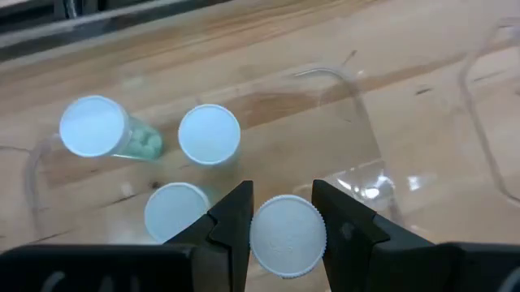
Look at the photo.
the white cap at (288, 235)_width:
1 inch
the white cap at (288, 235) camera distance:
3 inches
